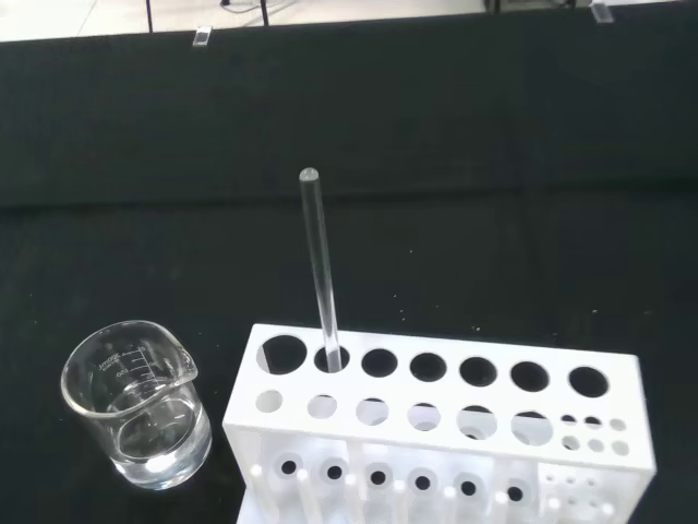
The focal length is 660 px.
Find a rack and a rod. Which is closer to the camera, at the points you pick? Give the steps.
Rack: pixel (447, 437), depth ~ 35.3 cm
Rod: pixel (319, 262), depth ~ 30.7 cm
Comparison: 30.7 < 35.3
Closer to the camera: rod
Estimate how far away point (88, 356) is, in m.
0.41
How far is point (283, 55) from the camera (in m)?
0.81
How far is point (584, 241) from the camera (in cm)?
56.6
